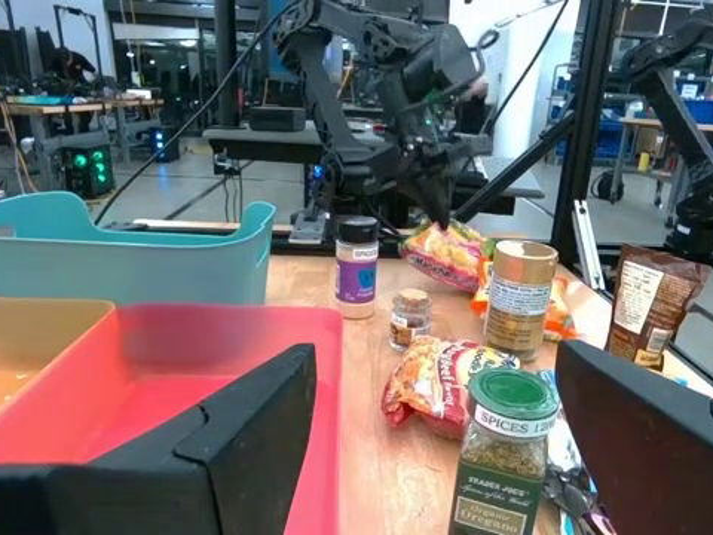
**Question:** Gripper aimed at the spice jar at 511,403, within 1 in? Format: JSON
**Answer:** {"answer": false}

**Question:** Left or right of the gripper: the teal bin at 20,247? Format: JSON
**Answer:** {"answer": "left"}

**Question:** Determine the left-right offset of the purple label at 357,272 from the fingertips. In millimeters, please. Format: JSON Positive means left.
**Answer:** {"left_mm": 46}

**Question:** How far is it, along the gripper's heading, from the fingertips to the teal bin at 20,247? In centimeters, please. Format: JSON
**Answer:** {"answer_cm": 25.7}

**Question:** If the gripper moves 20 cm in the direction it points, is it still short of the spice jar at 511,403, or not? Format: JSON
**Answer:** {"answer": false}

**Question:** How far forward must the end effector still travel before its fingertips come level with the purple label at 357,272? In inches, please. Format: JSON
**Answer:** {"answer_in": 15.9}

